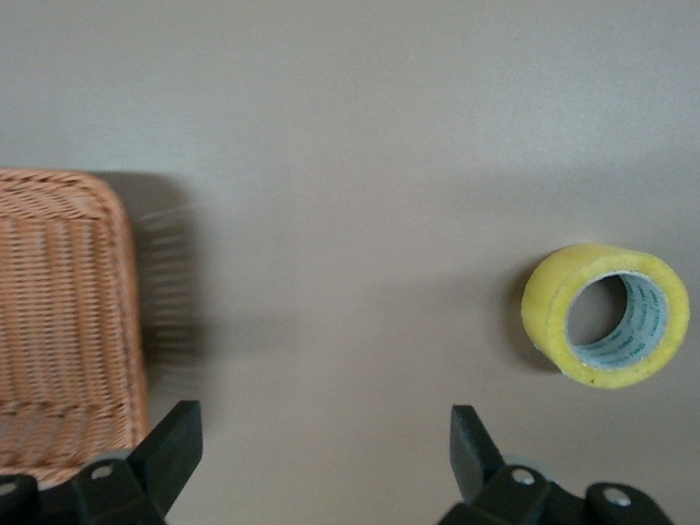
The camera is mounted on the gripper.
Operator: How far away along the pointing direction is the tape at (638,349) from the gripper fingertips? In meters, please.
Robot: Still 0.174m.
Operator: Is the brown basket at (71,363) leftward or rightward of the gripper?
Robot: Looks like left.
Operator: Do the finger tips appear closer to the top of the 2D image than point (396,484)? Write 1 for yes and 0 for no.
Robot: 1.
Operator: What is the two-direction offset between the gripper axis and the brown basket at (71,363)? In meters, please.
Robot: Move the gripper 0.242m left and 0.043m down.
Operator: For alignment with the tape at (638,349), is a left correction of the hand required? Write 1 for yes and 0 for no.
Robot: 0
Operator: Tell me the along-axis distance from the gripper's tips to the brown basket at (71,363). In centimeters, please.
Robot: Approximately 20.8cm.
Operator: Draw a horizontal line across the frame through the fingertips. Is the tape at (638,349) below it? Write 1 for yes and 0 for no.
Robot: 0.
